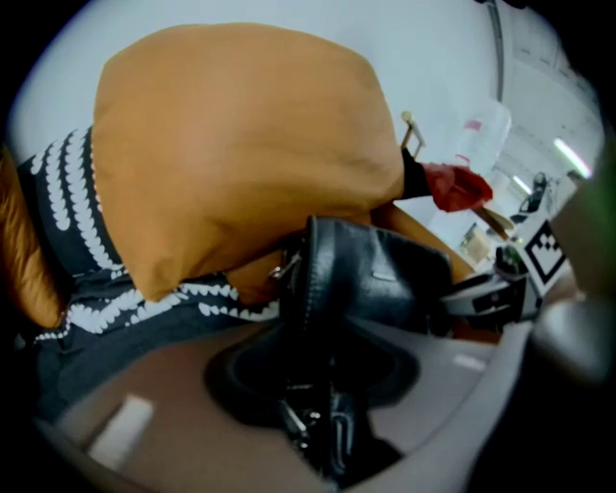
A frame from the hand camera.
Could you estimate how far point [339, 154] is from the camera?
Answer: I'd estimate 156 mm.
Could you estimate how far point [222, 180] is from the camera?
Answer: I'd estimate 104 mm.
Could you estimate how far point [239, 235] is from the camera?
Answer: I'd estimate 137 mm.
Could you estimate how far point [215, 207] is from the camera?
Answer: I'd estimate 109 mm.
Could you estimate how far point [437, 245] is from the camera?
Answer: I'd estimate 247 mm.
Could you estimate how far point [243, 314] is from the camera?
Answer: I'd estimate 196 mm.
